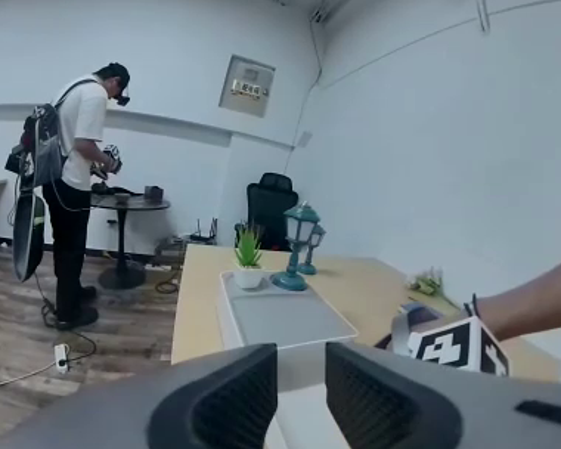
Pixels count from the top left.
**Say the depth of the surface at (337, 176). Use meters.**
1.703 meters

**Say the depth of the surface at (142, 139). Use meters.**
1.905 meters

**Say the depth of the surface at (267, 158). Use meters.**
2.280 meters

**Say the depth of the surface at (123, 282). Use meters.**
1.680 meters

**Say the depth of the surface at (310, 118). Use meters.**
2.192 meters

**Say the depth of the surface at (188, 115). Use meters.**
1.920 meters

